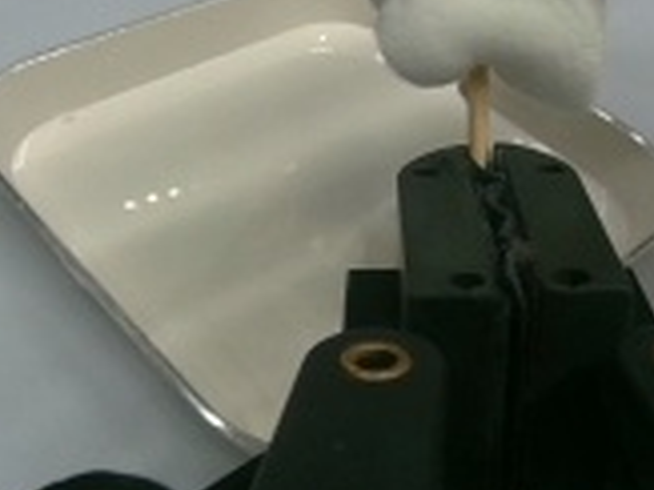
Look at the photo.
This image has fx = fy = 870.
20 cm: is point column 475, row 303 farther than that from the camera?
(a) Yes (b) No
(b)
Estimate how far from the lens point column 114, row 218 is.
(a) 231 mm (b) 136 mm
(a)
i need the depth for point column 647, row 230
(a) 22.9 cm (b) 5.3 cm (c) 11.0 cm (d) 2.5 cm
(a)
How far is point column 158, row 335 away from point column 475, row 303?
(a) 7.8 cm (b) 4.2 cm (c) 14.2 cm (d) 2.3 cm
(c)
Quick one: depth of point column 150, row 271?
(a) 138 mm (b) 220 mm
(b)
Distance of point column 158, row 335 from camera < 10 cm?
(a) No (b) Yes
(a)
